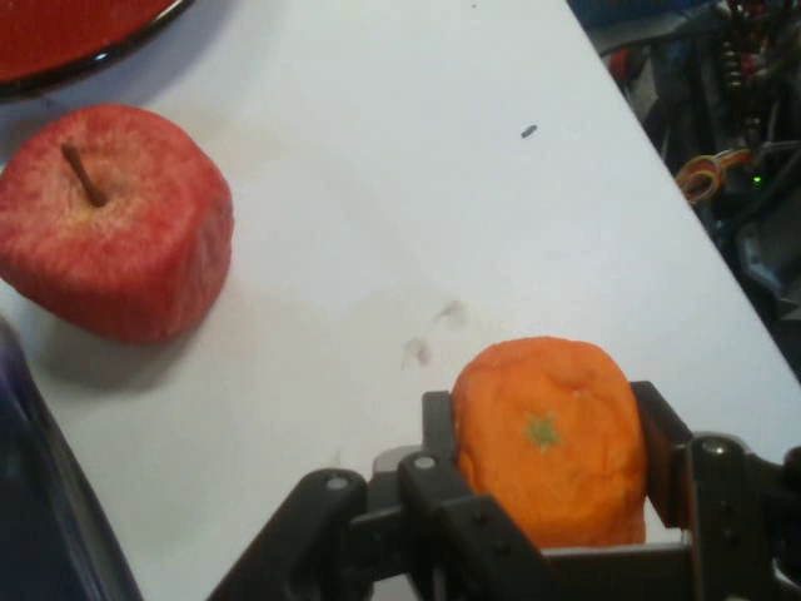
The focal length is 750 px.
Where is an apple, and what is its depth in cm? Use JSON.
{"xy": [118, 212], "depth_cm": 22.6}
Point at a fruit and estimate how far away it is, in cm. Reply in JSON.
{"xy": [546, 418], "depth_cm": 16.1}
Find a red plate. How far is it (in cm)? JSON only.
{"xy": [54, 40], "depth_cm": 30.9}
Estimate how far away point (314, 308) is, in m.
0.28
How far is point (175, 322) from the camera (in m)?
0.25
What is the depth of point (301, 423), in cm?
26.6
